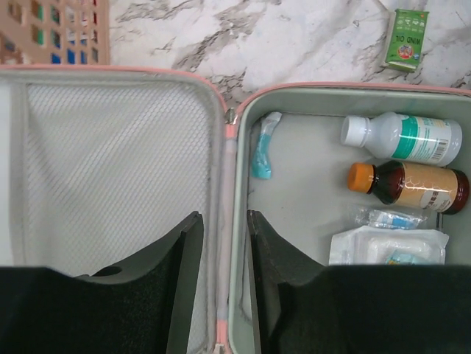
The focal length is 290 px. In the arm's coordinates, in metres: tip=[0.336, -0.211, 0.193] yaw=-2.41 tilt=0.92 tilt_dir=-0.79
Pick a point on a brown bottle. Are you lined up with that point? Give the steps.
Brown bottle: pixel (438, 189)
Going straight down, the gripper lands at: (237, 207)
Error right in the picture ≈ 0.183 m
Error up in the picture ≈ 0.013 m
Picture right, in the arm's axes = (cos(yaw), sin(yaw)) = (cos(-2.41), sin(-2.41)) = (-0.744, -0.668)
Picture up, in the arm's axes = (-sin(yaw), cos(yaw)) = (0.668, -0.744)
Move = error right · picture right + error up · picture up = 0.183 · (-0.744, -0.668) + 0.013 · (0.668, -0.744) = (-0.127, -0.132) m
New position = tip + move = (0.336, -0.211) + (-0.127, -0.132) = (0.209, -0.343) m
Length of the move = √((-0.127)² + (-0.132)²) = 0.183 m
Lined up (within 0.02 m)? 0.183 ≥ 0.02, so no
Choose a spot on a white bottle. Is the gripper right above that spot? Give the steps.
White bottle: pixel (391, 136)
Going straight down, the gripper lands at: (237, 207)
Error right in the picture ≈ 0.142 m
Error up in the picture ≈ 0.063 m
Picture right, in the arm's axes = (cos(yaw), sin(yaw)) = (cos(-2.41), sin(-2.41)) = (-0.744, -0.668)
Picture up, in the arm's axes = (-sin(yaw), cos(yaw)) = (0.668, -0.744)
Move = error right · picture right + error up · picture up = 0.142 · (-0.744, -0.668) + 0.063 · (0.668, -0.744) = (-0.064, -0.142) m
New position = tip + move = (0.336, -0.211) + (-0.064, -0.142) = (0.272, -0.353) m
Length of the move = √((-0.064)² + (-0.142)²) = 0.156 m
Lined up (within 0.02 m)? 0.156 ≥ 0.02, so no
